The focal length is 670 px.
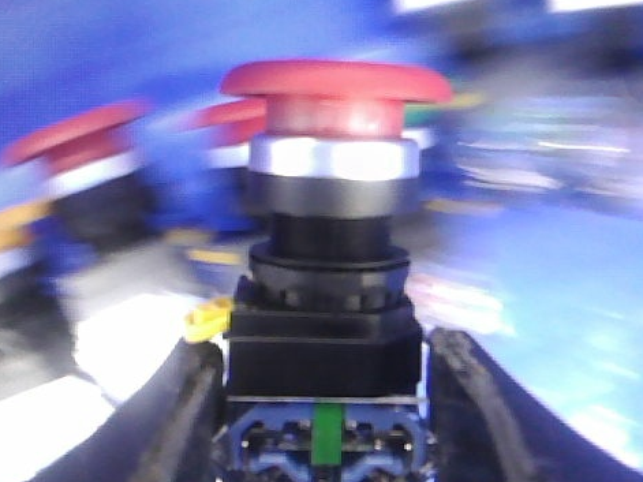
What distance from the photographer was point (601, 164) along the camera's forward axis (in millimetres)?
212

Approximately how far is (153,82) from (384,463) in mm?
160

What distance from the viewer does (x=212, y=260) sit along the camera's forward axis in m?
0.203

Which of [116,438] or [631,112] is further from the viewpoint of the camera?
[631,112]

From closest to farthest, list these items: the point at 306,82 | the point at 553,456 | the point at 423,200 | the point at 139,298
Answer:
the point at 553,456, the point at 306,82, the point at 139,298, the point at 423,200

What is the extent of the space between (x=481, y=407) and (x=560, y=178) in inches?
5.69

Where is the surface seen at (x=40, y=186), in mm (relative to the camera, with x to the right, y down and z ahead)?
(-86, -17, 205)

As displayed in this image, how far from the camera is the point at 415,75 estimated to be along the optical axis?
0.326ft

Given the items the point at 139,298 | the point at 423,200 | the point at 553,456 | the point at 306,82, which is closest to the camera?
the point at 553,456

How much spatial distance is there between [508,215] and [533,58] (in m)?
0.055

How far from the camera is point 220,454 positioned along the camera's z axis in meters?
0.108

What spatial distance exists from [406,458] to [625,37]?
166mm

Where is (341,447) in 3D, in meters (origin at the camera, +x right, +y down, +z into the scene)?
(0.003, 0.032, 0.106)

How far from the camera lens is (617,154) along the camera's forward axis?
0.693 ft

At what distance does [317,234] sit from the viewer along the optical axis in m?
0.103

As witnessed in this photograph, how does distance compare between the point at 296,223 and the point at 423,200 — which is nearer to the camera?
the point at 296,223

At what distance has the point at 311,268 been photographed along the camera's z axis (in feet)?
0.337

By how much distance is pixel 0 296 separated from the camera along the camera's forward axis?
0.644 feet

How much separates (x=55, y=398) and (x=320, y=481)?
0.397 feet

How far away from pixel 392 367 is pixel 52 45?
0.566 ft

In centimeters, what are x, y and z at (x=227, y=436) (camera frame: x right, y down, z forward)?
(-1.5, 3.1, 10.8)

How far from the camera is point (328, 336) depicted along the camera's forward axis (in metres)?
0.103

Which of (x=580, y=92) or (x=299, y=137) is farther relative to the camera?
(x=580, y=92)
